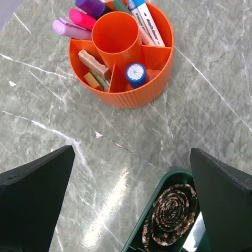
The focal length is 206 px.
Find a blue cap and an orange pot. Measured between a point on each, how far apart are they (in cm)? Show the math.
Blue cap: at (136, 73), depth ≈ 27.1 cm
Orange pot: at (130, 92), depth ≈ 26.8 cm
Difference across the image ≈ 2.6 cm
Depth difference = 27.1 - 26.8 = 0.3 cm
Distance = √(difference across the image² + depth difference²) = √(2.6² + 0.3²) = 2.6 cm
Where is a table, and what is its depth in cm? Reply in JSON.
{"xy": [245, 78], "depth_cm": 36.1}
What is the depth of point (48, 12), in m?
0.411
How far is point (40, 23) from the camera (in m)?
0.408
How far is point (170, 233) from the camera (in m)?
0.271
